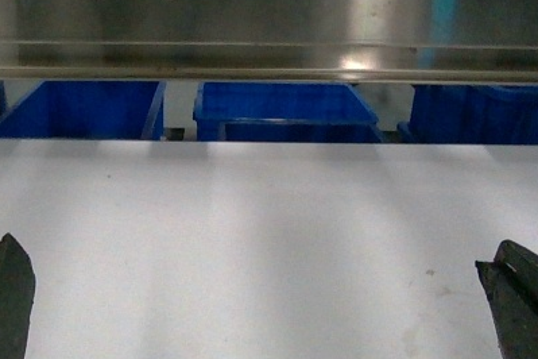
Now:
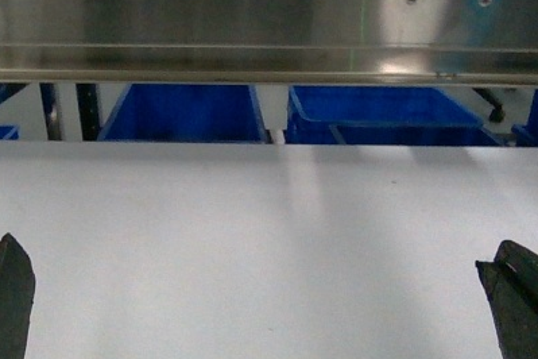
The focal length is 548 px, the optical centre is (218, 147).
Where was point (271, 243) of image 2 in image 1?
out of view
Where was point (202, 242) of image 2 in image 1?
out of view
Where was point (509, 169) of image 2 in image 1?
[237, 162]
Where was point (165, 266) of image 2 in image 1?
out of view
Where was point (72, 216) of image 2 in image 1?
out of view
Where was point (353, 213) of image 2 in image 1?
[46, 204]
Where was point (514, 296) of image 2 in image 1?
on the gripper
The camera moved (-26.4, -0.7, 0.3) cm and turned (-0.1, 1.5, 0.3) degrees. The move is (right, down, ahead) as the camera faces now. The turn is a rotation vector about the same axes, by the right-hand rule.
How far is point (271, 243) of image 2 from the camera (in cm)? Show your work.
Match in image 1: out of view, so can't triangulate
Estimated depth ~ 41.2 cm
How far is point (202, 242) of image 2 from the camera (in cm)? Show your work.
Match in image 1: out of view, so can't triangulate
Estimated depth ~ 41.2 cm
